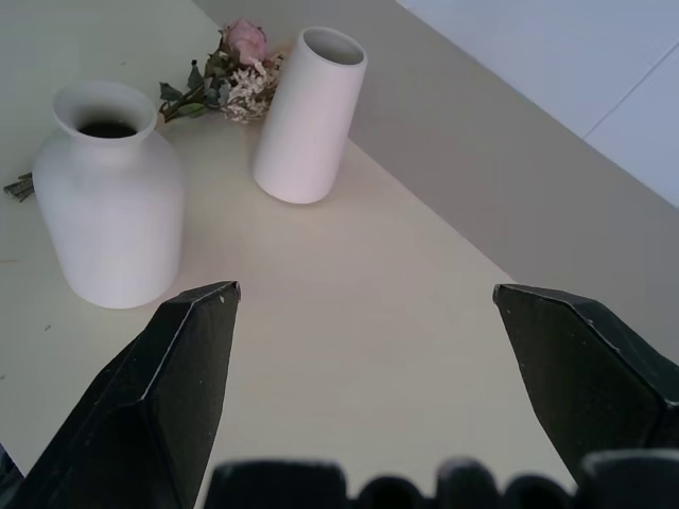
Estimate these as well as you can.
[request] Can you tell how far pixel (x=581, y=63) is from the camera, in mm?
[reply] 624 mm
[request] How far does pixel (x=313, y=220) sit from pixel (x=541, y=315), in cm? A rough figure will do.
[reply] 33 cm
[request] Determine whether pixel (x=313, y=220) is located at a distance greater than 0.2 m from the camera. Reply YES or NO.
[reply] YES
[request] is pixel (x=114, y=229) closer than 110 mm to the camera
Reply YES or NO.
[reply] NO
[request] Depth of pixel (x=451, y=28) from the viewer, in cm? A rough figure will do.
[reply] 72 cm
